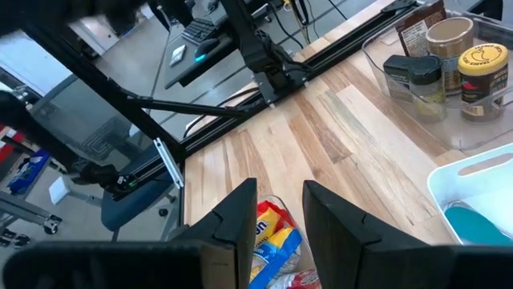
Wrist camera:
do i go right to grab the tray at (463,135)? Write 1 for yes and 0 for no.
Answer: 1
The tray at (463,135) — depth? Use cm.
Answer: 40.0 centimeters
